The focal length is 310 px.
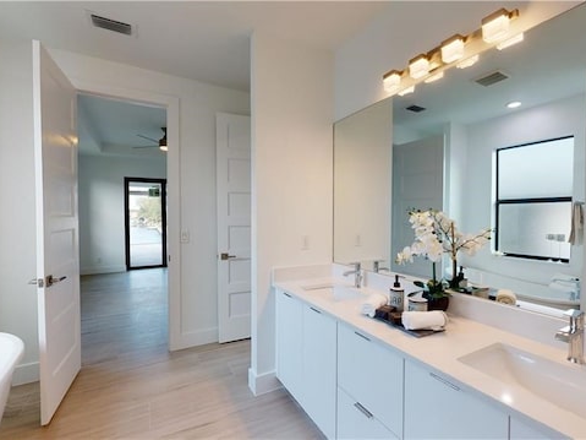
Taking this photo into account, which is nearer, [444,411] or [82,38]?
[444,411]

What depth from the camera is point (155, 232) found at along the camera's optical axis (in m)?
7.67

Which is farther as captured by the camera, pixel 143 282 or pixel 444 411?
pixel 143 282

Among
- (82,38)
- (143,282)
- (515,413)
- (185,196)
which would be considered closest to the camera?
(515,413)

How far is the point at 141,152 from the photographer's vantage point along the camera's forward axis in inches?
265

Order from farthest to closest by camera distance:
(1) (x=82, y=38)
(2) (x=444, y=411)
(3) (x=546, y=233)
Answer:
(1) (x=82, y=38)
(3) (x=546, y=233)
(2) (x=444, y=411)

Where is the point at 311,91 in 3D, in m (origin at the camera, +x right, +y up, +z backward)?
(0.15, 1.00, -2.39)

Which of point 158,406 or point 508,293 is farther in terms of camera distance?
point 158,406

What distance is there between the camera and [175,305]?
117 inches

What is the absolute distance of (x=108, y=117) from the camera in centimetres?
450

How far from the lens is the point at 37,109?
1.87 meters

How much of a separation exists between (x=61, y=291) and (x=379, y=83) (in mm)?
2597

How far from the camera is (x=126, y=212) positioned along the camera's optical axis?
713 centimetres

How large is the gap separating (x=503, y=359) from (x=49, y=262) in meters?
2.47

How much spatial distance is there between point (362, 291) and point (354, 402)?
75 cm

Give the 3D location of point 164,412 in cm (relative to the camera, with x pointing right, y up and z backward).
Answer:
(-84, -126, -206)

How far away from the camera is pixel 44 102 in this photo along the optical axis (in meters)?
1.94

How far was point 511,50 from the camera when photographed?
1343 millimetres

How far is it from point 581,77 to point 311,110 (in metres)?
1.62

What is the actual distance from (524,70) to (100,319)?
466 cm

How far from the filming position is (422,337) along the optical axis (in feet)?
4.05

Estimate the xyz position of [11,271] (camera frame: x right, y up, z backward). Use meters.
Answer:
(-2.08, -0.38, -2.38)

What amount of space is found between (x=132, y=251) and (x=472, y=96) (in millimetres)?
7535
